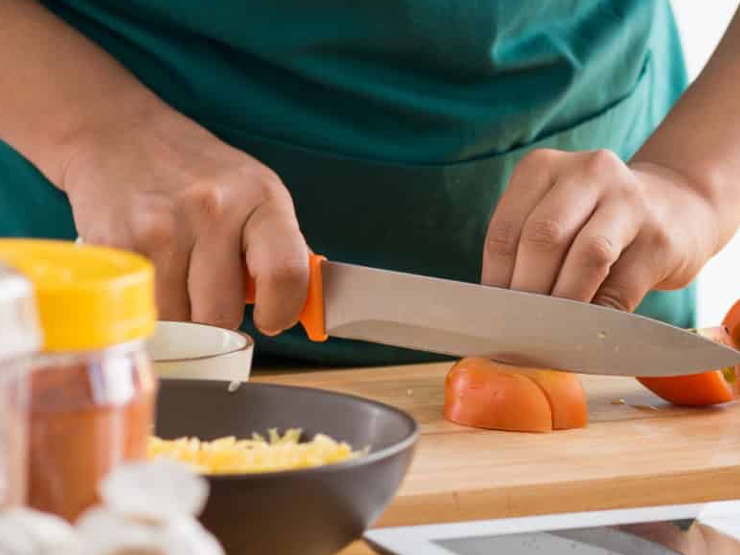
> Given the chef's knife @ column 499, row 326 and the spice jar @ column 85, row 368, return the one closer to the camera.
The spice jar
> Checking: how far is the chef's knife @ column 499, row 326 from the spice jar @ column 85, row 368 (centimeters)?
39.1 centimeters
